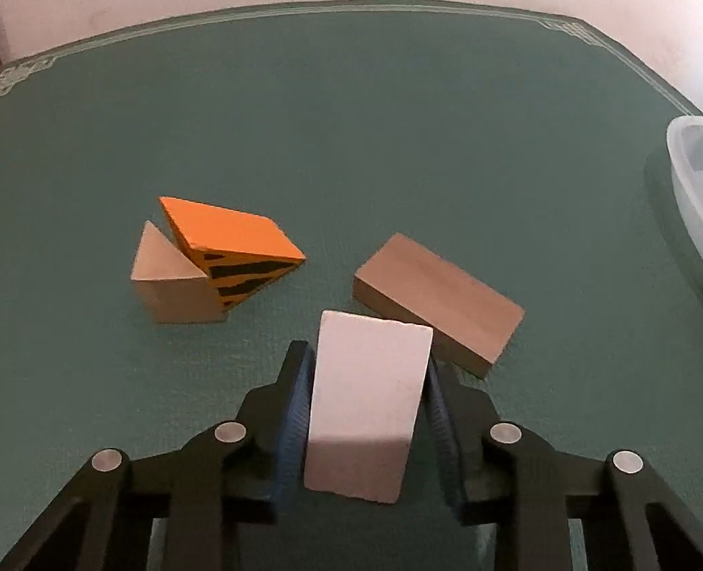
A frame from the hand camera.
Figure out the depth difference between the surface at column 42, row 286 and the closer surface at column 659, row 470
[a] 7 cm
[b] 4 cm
b
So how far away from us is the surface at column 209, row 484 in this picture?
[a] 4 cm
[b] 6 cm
b
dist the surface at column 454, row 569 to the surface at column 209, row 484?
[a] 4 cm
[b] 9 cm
b
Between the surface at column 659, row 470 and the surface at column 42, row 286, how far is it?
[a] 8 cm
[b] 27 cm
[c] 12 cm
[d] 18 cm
b
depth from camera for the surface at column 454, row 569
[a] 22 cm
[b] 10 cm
b
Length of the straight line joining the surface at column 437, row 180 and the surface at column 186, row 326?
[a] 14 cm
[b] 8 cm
a
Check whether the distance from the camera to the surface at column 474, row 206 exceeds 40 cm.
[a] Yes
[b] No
b
